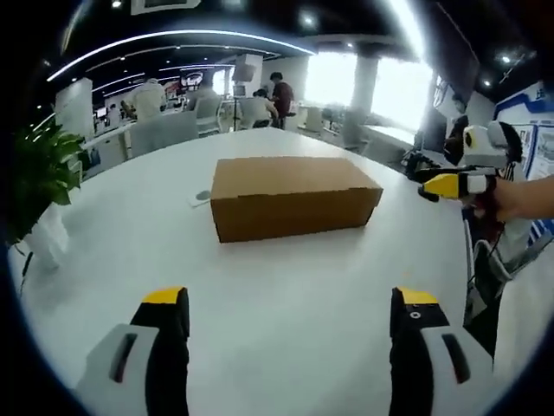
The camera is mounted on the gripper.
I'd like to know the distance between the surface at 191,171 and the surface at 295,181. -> 15.3 inches
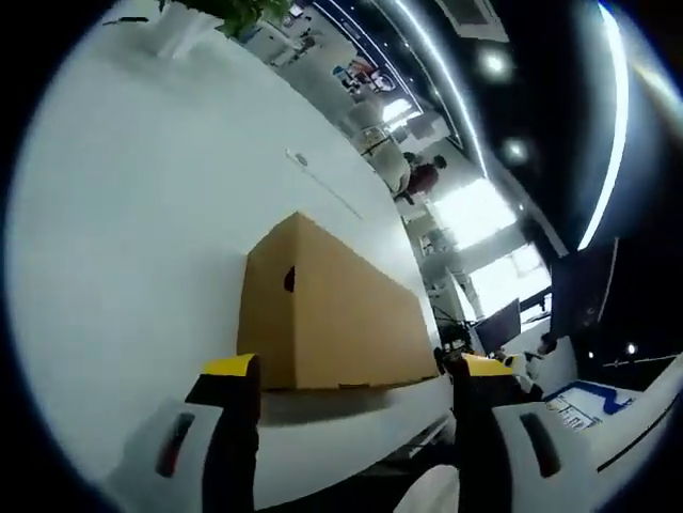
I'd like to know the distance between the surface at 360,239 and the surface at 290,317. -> 16.9 inches
